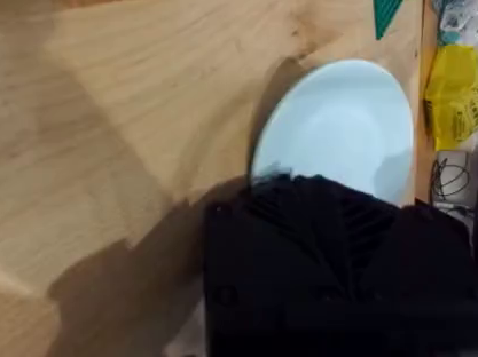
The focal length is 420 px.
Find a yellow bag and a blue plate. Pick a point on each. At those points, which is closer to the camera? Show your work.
Yellow bag: pixel (462, 92), depth ~ 149.7 cm
Blue plate: pixel (337, 134), depth ~ 20.5 cm
Depths: 20.5 < 149.7
Closer to the camera: blue plate
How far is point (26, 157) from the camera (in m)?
0.10
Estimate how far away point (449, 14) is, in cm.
164.4
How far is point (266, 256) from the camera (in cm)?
13.8
